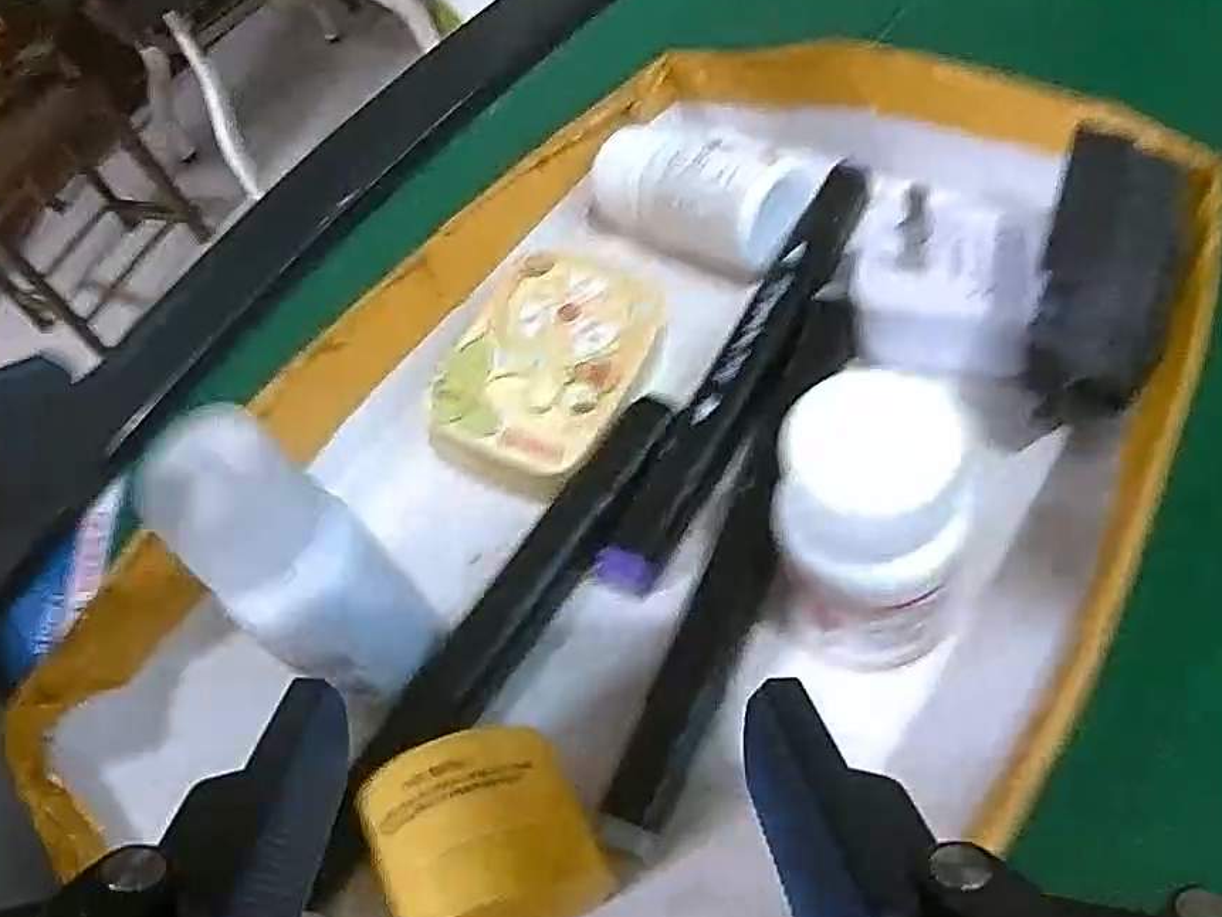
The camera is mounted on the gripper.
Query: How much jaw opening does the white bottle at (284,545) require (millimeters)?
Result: 33 mm
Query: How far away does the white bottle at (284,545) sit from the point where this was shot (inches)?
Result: 6.4 in
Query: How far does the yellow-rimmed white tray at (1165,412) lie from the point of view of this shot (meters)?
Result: 0.141 m
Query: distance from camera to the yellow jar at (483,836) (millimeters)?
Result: 143 mm
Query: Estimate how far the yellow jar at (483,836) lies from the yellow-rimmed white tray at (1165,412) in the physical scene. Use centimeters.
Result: 15.3 cm
